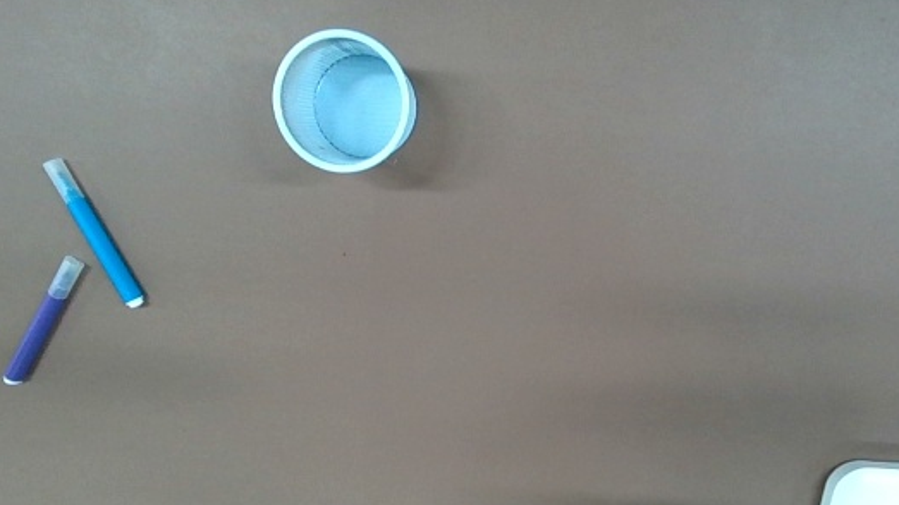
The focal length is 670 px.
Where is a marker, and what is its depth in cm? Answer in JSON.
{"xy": [95, 232], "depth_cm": 54.6}
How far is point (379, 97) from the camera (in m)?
0.516
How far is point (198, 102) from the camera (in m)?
0.525
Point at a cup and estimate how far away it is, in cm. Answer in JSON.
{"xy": [344, 93], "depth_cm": 51.7}
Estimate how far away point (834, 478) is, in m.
0.606
